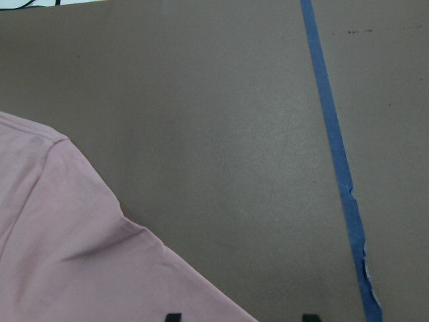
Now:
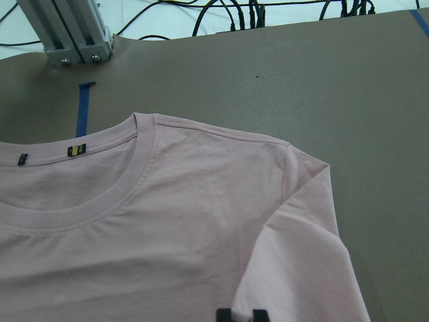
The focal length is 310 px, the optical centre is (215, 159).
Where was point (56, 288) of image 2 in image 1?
out of view
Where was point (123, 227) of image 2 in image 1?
out of view
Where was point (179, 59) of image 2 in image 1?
[11, 33]
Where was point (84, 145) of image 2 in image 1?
out of view
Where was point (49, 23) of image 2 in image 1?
out of view
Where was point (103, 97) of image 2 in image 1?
out of view
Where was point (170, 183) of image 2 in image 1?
out of view
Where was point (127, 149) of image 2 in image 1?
out of view
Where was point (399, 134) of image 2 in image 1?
[206, 137]
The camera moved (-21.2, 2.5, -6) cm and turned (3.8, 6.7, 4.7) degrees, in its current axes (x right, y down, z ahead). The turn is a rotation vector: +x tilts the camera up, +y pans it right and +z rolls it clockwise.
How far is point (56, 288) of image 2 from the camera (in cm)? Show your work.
Same point in image 1: out of view, so can't triangulate
Depth ≈ 23.3 cm
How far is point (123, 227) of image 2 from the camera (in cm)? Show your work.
Same point in image 1: out of view, so can't triangulate
Depth ≈ 25.6 cm
